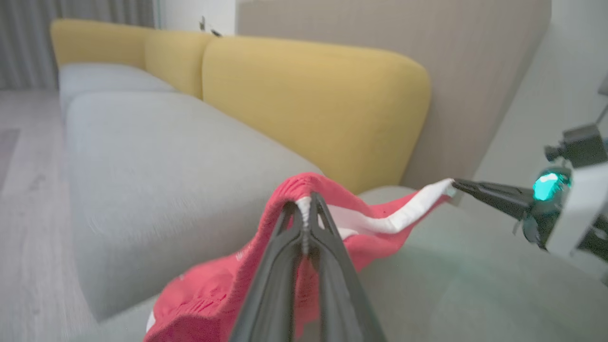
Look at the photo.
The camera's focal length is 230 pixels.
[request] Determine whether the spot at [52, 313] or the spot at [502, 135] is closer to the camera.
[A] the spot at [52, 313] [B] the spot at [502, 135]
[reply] [A] the spot at [52, 313]
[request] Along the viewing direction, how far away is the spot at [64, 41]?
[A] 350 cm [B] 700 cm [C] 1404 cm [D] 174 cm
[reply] [D] 174 cm
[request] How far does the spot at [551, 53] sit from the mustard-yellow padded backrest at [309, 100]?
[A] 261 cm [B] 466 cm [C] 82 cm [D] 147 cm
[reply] [C] 82 cm
